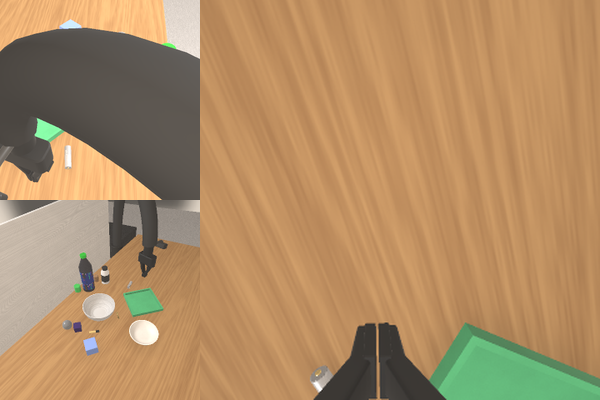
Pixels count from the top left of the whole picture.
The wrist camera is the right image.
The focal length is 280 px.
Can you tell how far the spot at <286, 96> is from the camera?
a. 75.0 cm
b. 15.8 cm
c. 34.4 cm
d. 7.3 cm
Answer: b
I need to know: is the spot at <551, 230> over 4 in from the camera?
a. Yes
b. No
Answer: a
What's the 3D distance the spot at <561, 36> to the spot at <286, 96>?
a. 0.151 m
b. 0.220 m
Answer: a
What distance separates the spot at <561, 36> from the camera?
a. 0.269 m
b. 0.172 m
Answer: b
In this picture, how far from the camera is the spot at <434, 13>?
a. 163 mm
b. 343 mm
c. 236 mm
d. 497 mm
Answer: a
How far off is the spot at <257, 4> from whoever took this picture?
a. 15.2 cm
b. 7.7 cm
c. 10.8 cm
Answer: a
